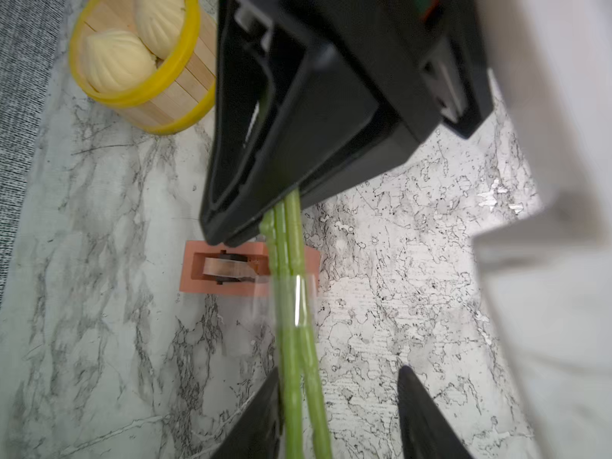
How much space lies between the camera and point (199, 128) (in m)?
0.332

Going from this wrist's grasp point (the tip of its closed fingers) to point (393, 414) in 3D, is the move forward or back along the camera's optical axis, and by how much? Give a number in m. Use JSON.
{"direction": "back", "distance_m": 0.024}

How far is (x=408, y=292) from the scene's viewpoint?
22.7 cm

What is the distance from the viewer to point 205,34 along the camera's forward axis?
298 mm

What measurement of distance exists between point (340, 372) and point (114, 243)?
29.9 centimetres

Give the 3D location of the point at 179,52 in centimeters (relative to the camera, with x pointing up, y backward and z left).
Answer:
(16.9, -28.2, 12.7)

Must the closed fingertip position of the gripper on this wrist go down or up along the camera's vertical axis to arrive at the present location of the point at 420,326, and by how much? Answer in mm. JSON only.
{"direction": "down", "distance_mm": 29}

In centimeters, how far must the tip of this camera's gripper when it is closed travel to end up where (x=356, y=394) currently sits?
16.0

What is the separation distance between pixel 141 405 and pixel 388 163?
34.2cm

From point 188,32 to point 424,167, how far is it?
0.897ft

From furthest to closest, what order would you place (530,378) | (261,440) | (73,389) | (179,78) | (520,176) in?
(73,389)
(179,78)
(520,176)
(530,378)
(261,440)

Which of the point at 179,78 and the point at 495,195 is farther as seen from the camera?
the point at 179,78

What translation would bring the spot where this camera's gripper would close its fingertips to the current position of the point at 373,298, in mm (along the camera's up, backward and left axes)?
(-9, -141, -53)

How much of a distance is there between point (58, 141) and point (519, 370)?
23.37 inches

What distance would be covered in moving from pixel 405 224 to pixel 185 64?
27.6cm

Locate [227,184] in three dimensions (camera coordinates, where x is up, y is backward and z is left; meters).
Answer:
(0.015, -0.097, 0.028)

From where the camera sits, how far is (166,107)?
30.8 centimetres

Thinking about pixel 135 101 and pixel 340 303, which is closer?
pixel 340 303

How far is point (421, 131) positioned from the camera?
0.069 metres

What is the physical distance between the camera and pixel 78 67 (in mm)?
312

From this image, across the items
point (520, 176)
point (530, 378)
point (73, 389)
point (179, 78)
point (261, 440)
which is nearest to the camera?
point (261, 440)

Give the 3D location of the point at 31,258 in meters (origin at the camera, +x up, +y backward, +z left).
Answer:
(-0.035, -0.367, 0.342)

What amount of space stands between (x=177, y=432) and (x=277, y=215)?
0.291 m

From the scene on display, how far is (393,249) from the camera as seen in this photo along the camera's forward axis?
0.238m

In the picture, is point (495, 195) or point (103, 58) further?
point (103, 58)

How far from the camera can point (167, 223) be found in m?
0.319

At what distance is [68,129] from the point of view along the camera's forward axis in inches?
15.60
